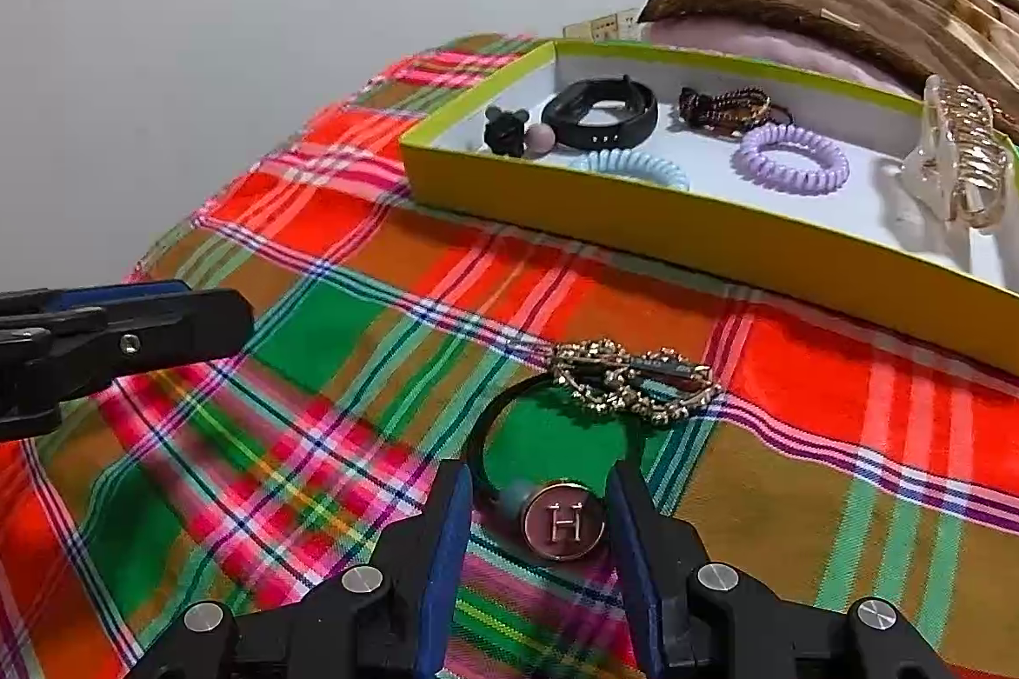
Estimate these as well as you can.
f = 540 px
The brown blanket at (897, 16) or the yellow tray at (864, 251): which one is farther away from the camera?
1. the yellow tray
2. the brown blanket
2. the brown blanket
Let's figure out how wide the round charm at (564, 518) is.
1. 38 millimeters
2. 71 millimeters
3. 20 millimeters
3. 20 millimeters
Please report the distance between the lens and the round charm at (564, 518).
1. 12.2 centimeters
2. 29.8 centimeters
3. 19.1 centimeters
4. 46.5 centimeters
1. 12.2 centimeters
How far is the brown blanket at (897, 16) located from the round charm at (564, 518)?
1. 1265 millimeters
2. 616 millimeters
2. 616 millimeters
